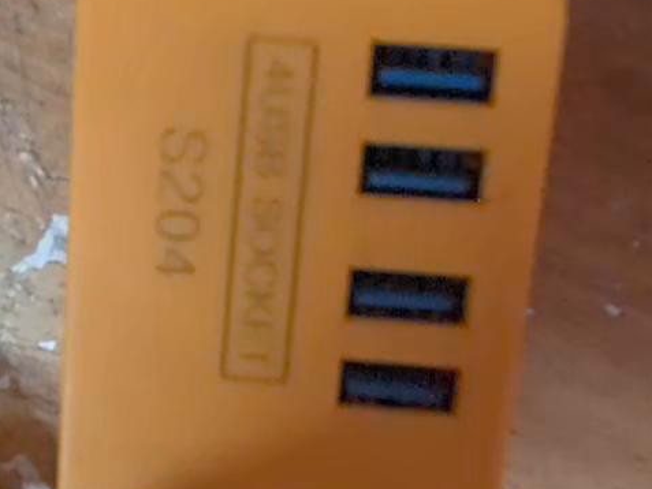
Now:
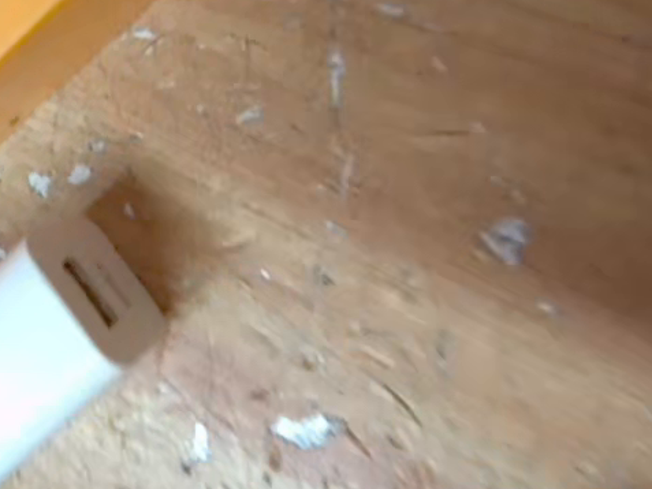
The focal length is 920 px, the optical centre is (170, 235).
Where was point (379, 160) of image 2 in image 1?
out of view
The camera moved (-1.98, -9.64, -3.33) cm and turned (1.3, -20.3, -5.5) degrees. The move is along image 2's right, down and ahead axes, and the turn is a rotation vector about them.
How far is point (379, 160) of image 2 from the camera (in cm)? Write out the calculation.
In image 1: out of view, so can't triangulate
Depth by eye ≈ 14.4 cm
